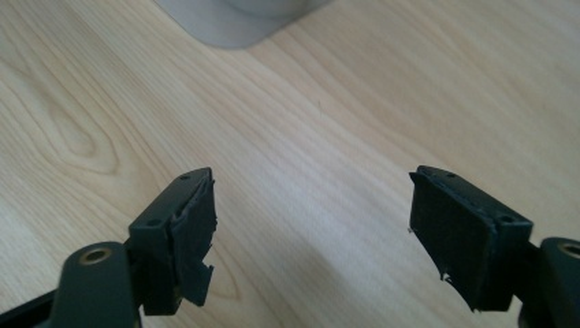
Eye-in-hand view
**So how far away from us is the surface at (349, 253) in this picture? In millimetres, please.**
138 mm.

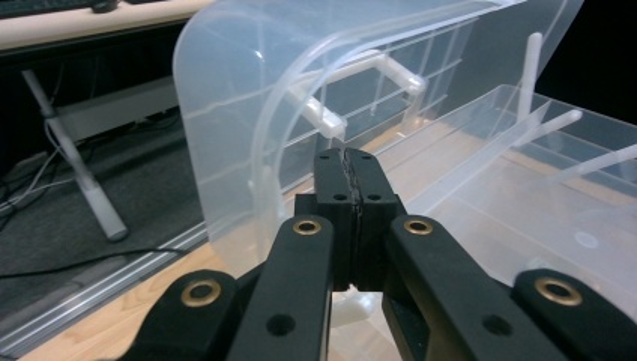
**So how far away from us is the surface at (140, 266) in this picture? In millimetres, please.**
1181 mm.

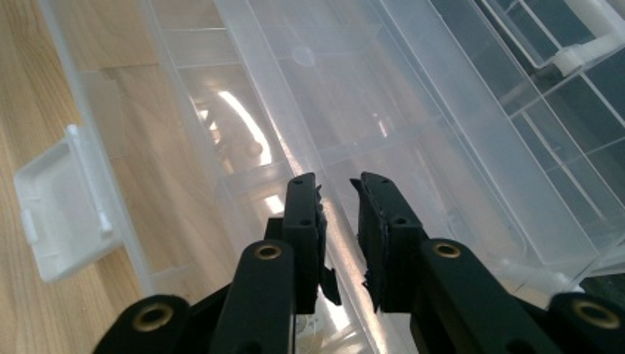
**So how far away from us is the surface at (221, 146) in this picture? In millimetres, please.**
297 mm.

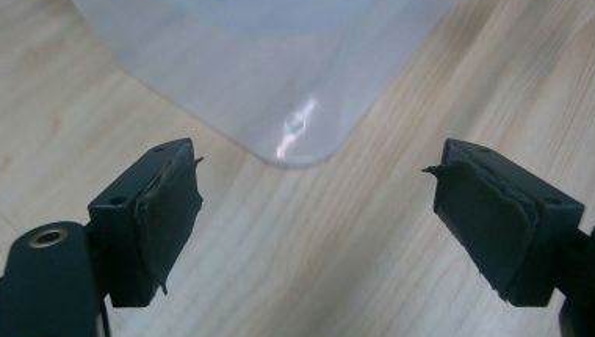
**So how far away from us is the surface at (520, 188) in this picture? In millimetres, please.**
75 mm.

